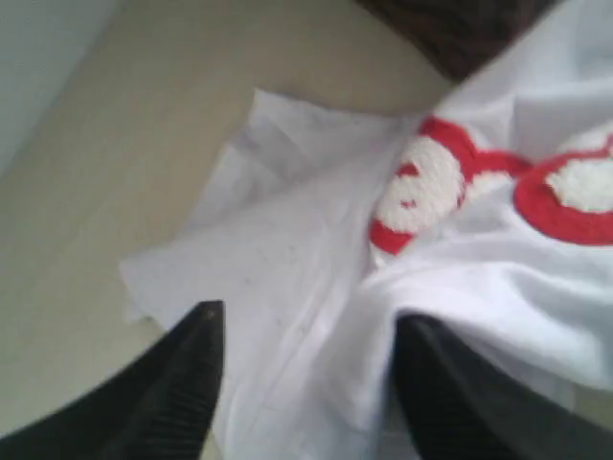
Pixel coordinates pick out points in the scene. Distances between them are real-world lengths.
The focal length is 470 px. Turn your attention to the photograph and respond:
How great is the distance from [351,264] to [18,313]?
26.7cm

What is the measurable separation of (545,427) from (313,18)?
29.0 centimetres

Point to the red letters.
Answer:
(450, 183)

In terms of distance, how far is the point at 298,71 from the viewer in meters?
0.306

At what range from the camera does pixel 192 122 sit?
1.099 ft

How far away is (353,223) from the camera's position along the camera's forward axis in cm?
27.0

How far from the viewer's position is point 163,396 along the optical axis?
7.5 centimetres

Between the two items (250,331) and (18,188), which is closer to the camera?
(250,331)

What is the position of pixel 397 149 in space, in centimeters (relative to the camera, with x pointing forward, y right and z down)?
(26.8, 5.3, -3.4)

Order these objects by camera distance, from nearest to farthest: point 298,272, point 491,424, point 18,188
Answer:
point 491,424
point 298,272
point 18,188

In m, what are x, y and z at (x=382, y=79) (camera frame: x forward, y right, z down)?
(0.280, 0.046, -0.077)

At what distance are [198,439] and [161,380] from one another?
0.091 ft

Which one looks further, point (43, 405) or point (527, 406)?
point (43, 405)

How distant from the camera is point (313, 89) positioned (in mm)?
298

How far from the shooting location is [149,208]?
333 mm

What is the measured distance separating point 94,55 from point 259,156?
0.192 meters

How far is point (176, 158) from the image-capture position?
33.4 centimetres

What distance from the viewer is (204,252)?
306mm
